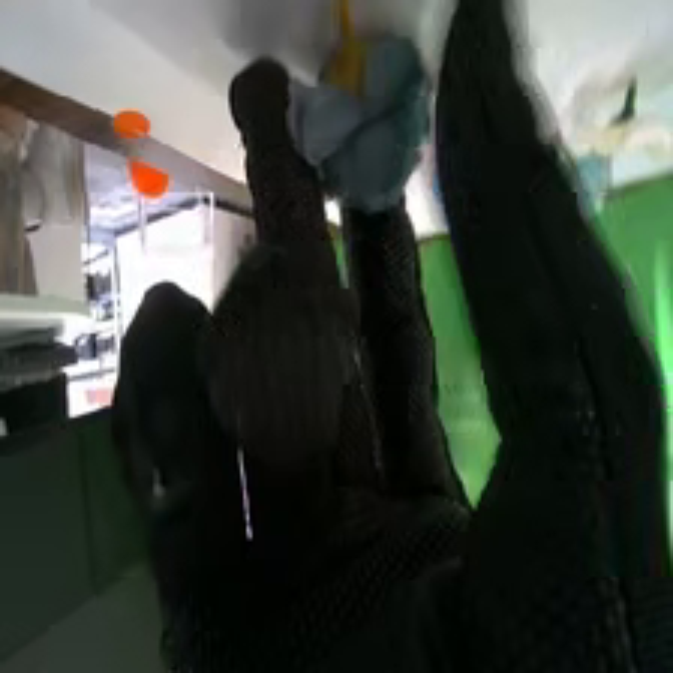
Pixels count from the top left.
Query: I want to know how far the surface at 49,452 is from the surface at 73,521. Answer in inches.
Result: Roughly 2.6 in
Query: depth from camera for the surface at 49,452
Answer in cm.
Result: Roughly 47.7 cm
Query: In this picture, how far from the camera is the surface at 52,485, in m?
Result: Roughly 0.474 m
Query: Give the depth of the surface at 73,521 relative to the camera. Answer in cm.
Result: Roughly 48.9 cm
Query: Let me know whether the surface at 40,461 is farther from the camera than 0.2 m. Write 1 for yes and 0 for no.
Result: 1
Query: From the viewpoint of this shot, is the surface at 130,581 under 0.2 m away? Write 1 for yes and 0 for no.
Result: 0
